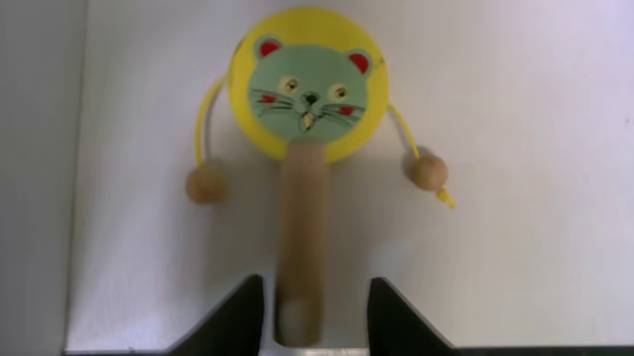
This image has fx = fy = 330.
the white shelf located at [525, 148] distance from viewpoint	122 millimetres
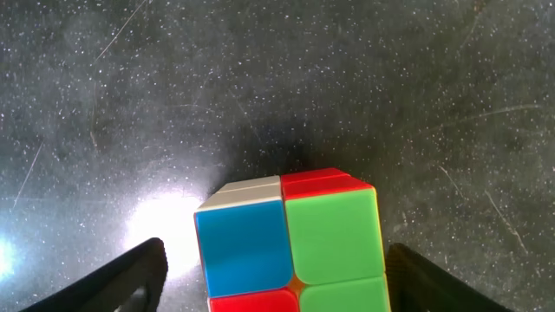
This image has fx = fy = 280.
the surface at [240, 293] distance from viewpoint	76 millimetres
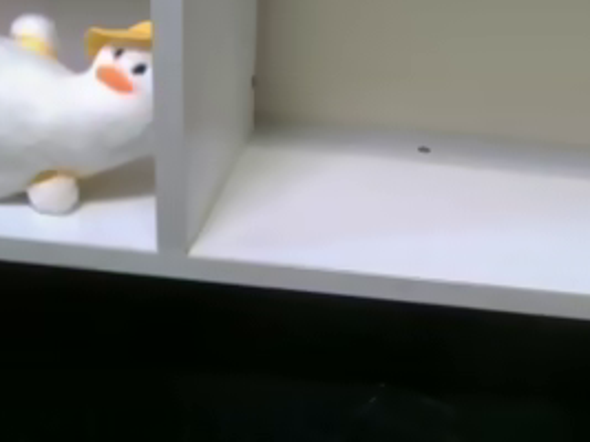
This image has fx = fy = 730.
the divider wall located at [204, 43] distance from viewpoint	308 millimetres
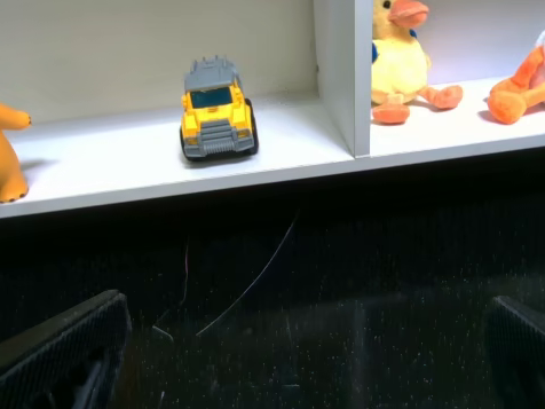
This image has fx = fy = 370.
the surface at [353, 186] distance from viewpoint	448 millimetres
